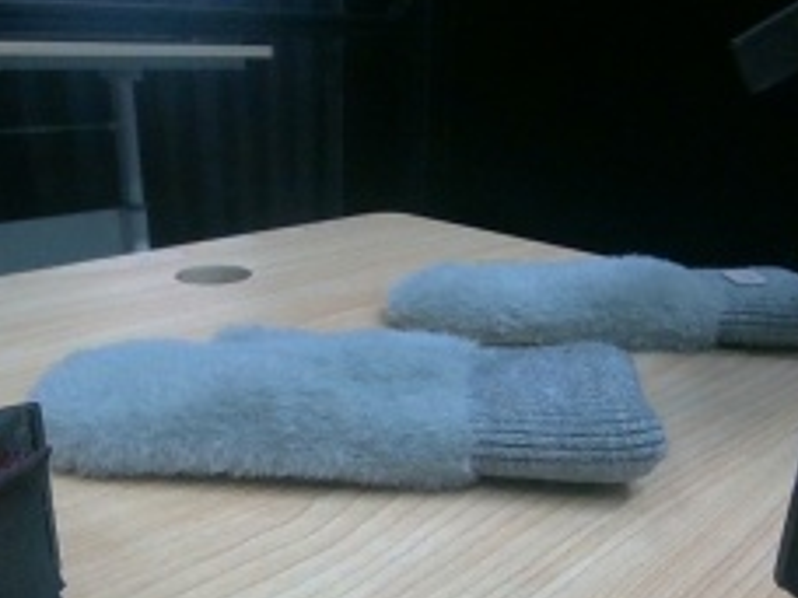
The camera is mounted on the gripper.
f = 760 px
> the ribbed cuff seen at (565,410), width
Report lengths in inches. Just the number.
2.3
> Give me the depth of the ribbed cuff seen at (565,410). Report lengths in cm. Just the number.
24.4
